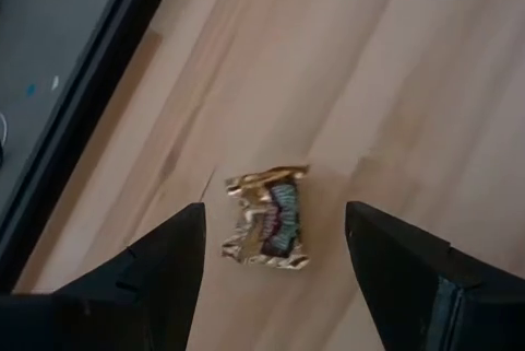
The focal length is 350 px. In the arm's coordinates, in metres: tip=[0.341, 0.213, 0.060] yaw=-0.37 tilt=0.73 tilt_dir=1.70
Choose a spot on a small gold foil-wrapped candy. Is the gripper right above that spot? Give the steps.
Small gold foil-wrapped candy: at (264, 243)
Where the gripper would land: (310, 230)
Gap right in the picture ≈ -0.017 m
Gap up in the picture ≈ -0.007 m
Picture right, in the arm's axes = (cos(yaw), sin(yaw)) = (cos(-0.37), sin(-0.37)) = (0.932, -0.362)
Picture up, in the arm's axes = (-sin(yaw), cos(yaw)) = (0.362, 0.932)
Move = gap right × picture right + gap up × picture up = -0.017 × (0.932, -0.362) + (-0.007) × (0.362, 0.932) = (-0.018, 0.000) m
New position = tip + move = (0.341, 0.213) + (-0.018, 0.000) = (0.323, 0.213) m
Length of the move = √((-0.018)² + 0.000²) = 0.018 m
Lined up (within 0.02 m)? 0.018 < 0.02, so yes
